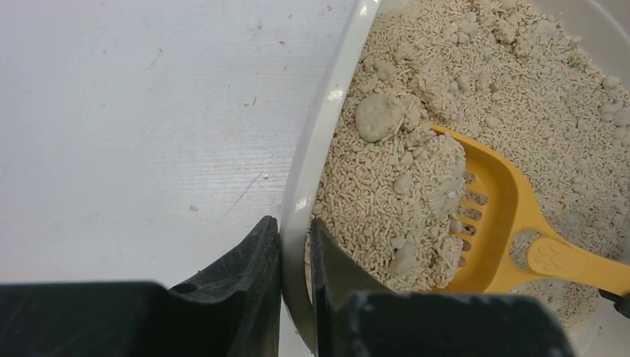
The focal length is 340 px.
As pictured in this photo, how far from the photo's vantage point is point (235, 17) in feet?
1.08

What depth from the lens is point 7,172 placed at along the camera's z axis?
30.7cm

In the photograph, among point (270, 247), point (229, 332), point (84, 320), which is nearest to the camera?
point (84, 320)

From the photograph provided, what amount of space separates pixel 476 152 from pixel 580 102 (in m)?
0.12

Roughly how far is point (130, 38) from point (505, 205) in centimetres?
34.9

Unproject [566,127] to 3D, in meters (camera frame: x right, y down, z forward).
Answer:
(0.199, -0.041, 0.273)

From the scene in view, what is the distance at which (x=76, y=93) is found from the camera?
0.32 m

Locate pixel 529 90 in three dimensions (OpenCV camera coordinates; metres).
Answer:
(0.161, -0.066, 0.259)

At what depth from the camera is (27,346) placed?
0.100 feet

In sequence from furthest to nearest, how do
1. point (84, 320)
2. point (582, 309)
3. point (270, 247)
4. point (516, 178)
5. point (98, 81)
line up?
point (98, 81) > point (582, 309) > point (516, 178) > point (270, 247) > point (84, 320)

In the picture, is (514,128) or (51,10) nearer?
(514,128)

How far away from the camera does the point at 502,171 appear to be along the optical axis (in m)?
0.22

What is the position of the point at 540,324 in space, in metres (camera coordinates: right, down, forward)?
(0.022, 0.014, 0.032)

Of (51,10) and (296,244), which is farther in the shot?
(51,10)

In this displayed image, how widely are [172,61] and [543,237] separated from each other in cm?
33.0

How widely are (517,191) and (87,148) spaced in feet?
1.15

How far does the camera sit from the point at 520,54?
0.812 ft

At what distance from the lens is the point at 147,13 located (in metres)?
0.33

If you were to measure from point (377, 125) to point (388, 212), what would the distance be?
49mm

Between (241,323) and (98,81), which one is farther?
(98,81)

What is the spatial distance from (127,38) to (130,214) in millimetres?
168

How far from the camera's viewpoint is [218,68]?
0.32 m

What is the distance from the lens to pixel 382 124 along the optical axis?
0.629 feet
